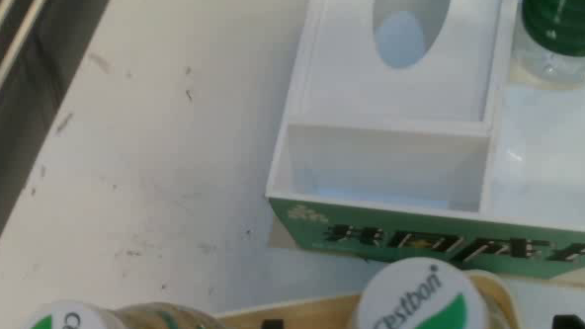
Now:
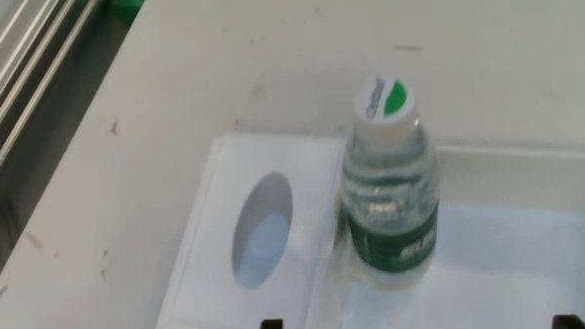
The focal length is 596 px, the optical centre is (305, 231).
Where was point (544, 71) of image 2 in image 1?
out of view
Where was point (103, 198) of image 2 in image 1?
[179, 8]
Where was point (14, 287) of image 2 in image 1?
[82, 114]
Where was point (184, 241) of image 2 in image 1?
[308, 17]
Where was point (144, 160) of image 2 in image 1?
out of view
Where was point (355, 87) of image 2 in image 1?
out of view
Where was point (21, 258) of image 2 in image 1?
[87, 81]
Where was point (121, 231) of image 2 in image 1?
[204, 45]
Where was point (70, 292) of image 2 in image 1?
[150, 116]
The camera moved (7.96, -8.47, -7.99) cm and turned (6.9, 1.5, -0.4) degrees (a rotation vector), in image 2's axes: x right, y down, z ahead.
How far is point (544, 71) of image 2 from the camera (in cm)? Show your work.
Match in image 1: out of view, so can't triangulate
Depth by eye ≈ 51.9 cm
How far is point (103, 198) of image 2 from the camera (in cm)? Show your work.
Match in image 1: (179, 8)
Lens distortion: small
Without the rotation = (179, 8) rotated by (-6.9, -1.5, 0.4) degrees = (169, 85)
Parallax in y = 85 - 198 = -113 px
Pixels from centre = 85 - 231 = -146 px
Depth = (focal length · move down - pixels from centre · move ahead) / parallax = (596 · (-8.47) - (-146) · (-7.99)) / (-113) = (-5048.12 - 1166.54) / (-113) = -6214.66 / (-113) = 55.0 cm
